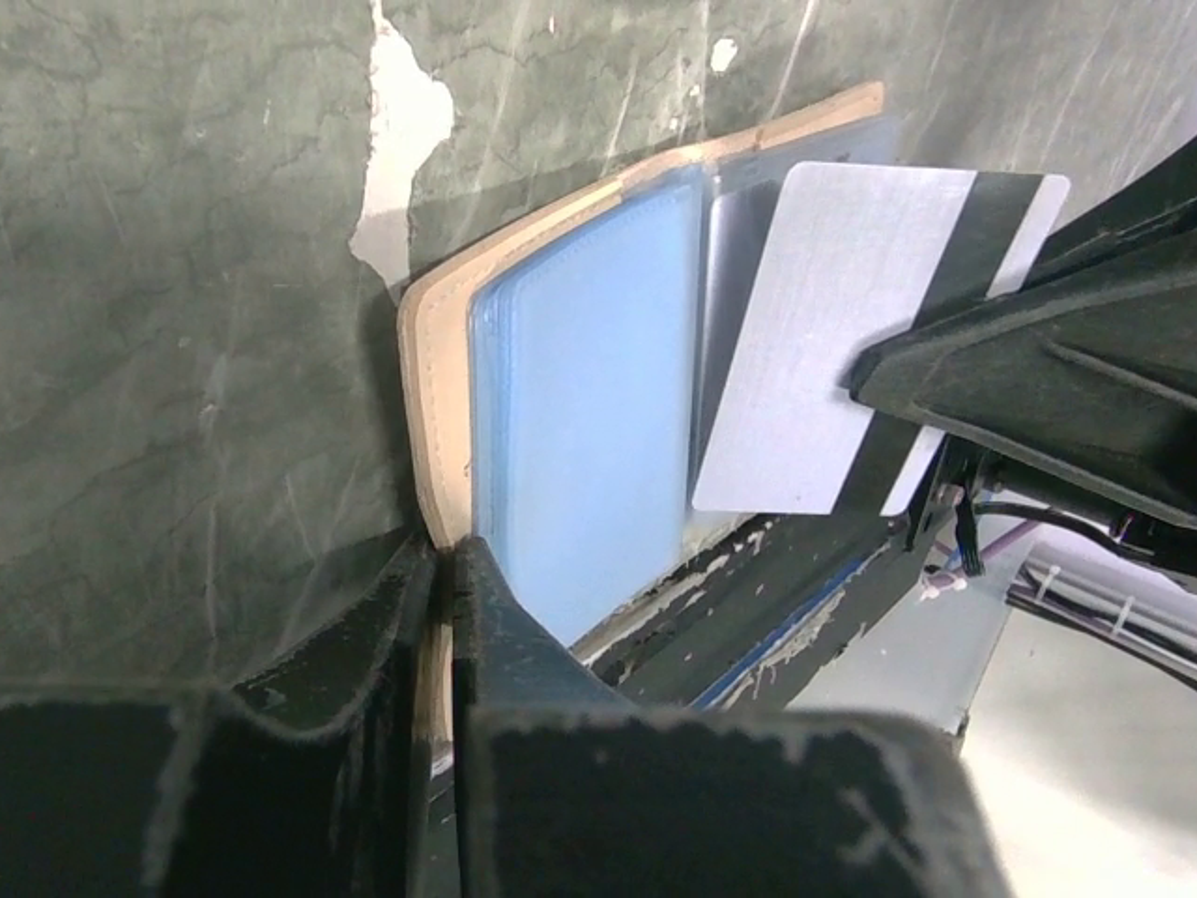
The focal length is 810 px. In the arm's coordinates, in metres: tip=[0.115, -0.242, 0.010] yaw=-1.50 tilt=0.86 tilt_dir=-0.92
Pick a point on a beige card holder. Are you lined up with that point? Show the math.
Beige card holder: pixel (442, 375)
Where the gripper would land, going straight down: (427, 535)
Error right in the image ≈ -0.003 m
Error up in the image ≈ 0.035 m
Image right, in the arm's axes = (cos(yaw), sin(yaw)) = (cos(-1.50), sin(-1.50)) = (0.071, -0.997)
Image up, in the arm's axes = (-sin(yaw), cos(yaw)) = (0.997, 0.071)
Move = error right × image right + error up × image up = -0.003 × (0.071, -0.997) + 0.035 × (0.997, 0.071) = (0.035, 0.005) m
Goal = tip + move = (0.115, -0.242) + (0.035, 0.005) = (0.150, -0.237) m
Distance to move = √(0.035² + 0.005²) = 0.035 m
Lined up (within 0.02 m)? 0.035 ≥ 0.02, so no
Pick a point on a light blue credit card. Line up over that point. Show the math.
Light blue credit card: pixel (590, 395)
Where the gripper would land, going straight down: (427, 535)
Error right in the image ≈ 0.032 m
Error up in the image ≈ 0.023 m
Image right, in the arm's axes = (cos(yaw), sin(yaw)) = (cos(-1.50), sin(-1.50)) = (0.071, -0.997)
Image up, in the arm's axes = (-sin(yaw), cos(yaw)) = (0.997, 0.071)
Move = error right × image right + error up × image up = 0.032 × (0.071, -0.997) + 0.023 × (0.997, 0.071) = (0.025, -0.030) m
Goal = tip + move = (0.115, -0.242) + (0.025, -0.030) = (0.140, -0.272) m
Distance to move = √(0.025² + (-0.030)²) = 0.039 m
Already lined up (within 0.02 m)? 0.039 ≥ 0.02, so no
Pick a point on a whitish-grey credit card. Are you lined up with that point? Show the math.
Whitish-grey credit card: pixel (814, 337)
Where the gripper would land, going straight down: (427, 535)
Error right in the image ≈ 0.083 m
Error up in the image ≈ 0.028 m
Image right, in the arm's axes = (cos(yaw), sin(yaw)) = (cos(-1.50), sin(-1.50)) = (0.071, -0.997)
Image up, in the arm's axes = (-sin(yaw), cos(yaw)) = (0.997, 0.071)
Move = error right × image right + error up × image up = 0.083 × (0.071, -0.997) + 0.028 × (0.997, 0.071) = (0.034, -0.081) m
Goal = tip + move = (0.115, -0.242) + (0.034, -0.081) = (0.149, -0.323) m
Distance to move = √(0.034² + (-0.081)²) = 0.088 m
Lined up (within 0.02 m)? 0.088 ≥ 0.02, so no
